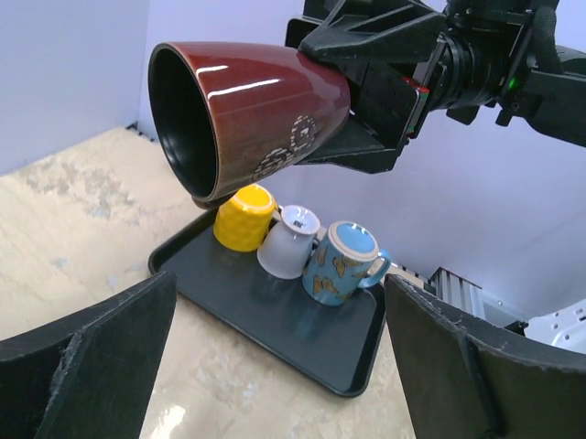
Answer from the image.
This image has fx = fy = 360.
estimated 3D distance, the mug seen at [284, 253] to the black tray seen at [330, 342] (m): 0.149
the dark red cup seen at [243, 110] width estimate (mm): 58
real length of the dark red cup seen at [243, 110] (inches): 3.2
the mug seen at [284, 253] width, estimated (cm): 7.3
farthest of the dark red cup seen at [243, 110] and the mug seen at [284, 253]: mug
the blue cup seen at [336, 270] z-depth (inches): 20.8
